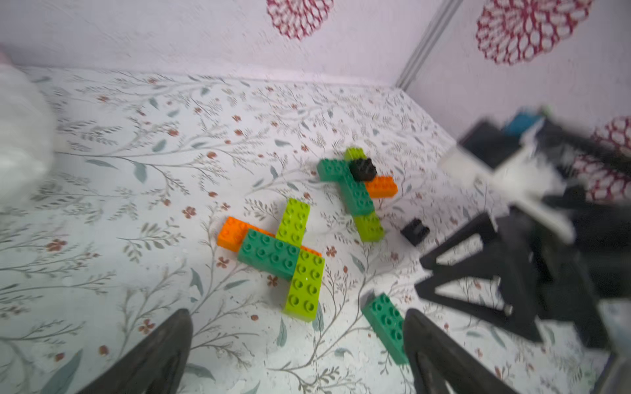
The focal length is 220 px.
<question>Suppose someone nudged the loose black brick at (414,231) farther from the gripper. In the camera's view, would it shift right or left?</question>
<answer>right</answer>
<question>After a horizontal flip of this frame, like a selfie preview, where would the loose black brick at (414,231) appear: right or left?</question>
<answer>left</answer>
